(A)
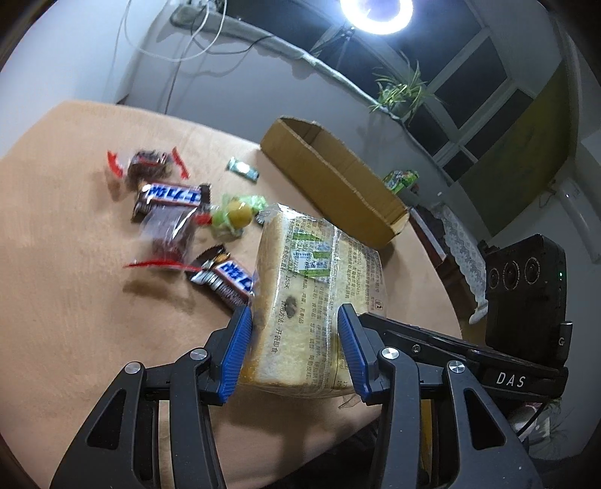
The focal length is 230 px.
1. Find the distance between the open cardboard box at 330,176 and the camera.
around 11.8in
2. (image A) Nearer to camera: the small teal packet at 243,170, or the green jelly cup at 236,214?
the green jelly cup
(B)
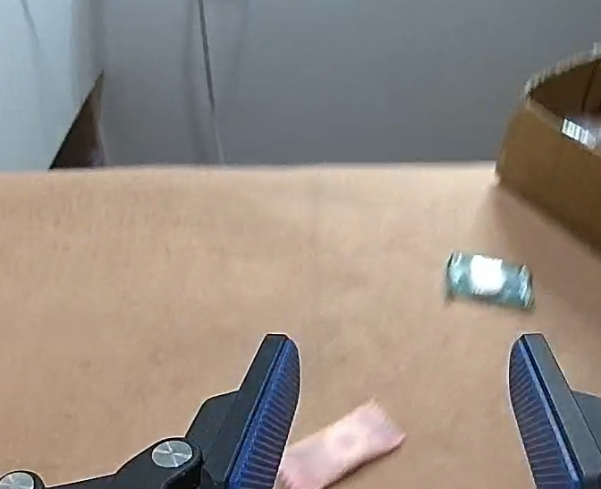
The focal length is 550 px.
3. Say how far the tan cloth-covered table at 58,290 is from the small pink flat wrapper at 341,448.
around 6.2in
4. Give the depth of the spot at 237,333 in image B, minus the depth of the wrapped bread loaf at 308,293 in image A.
4.7in
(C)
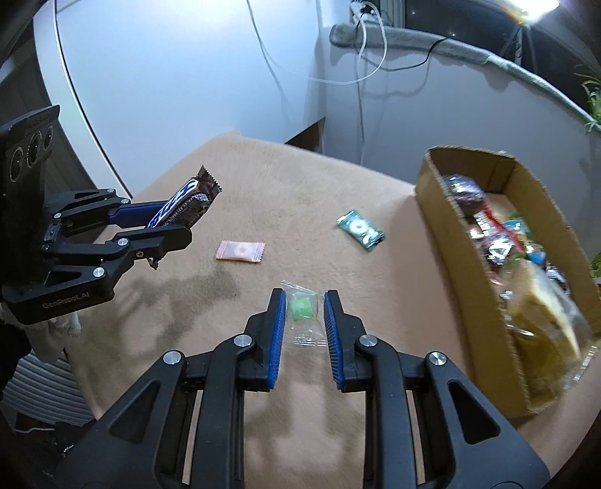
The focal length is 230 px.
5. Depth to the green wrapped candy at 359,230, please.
around 8.7in
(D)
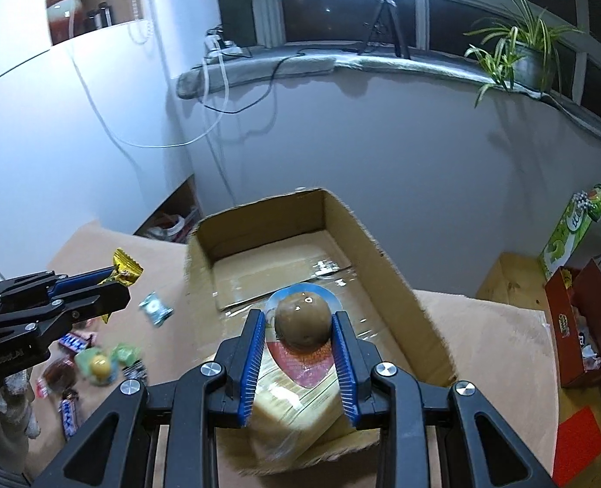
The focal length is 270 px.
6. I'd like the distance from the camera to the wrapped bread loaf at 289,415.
around 5.0in
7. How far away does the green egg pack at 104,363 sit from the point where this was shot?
around 8.2in
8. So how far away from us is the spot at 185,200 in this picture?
around 33.7in
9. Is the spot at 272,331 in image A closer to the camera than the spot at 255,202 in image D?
yes
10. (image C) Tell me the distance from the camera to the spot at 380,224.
around 9.0in
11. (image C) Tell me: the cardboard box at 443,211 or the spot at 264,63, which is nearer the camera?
the cardboard box at 443,211
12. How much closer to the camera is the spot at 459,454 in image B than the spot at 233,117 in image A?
17.8in
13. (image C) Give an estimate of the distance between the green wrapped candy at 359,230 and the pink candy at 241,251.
around 4.6in
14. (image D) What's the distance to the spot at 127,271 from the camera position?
around 5.6in
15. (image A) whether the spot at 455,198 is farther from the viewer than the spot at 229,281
yes
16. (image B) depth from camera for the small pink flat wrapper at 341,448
around 8.0in
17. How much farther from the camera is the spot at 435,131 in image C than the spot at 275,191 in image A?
8.0in
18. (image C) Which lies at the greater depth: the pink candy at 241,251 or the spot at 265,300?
the pink candy at 241,251
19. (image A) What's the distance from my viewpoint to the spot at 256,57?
around 19.8in
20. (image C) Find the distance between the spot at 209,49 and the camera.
around 11.7in
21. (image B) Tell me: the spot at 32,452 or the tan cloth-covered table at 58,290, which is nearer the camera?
the spot at 32,452
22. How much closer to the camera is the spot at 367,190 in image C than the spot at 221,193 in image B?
2.0in
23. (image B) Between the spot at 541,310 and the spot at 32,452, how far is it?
around 9.7in
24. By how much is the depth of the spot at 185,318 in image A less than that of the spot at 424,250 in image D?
22.3in
